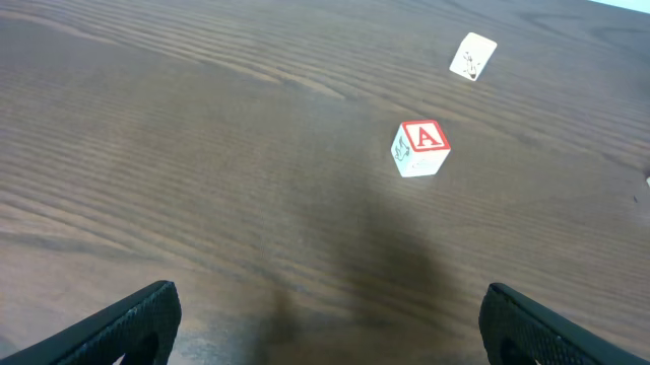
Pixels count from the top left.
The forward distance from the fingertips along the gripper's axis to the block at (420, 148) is 15 centimetres.
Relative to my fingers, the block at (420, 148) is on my right.
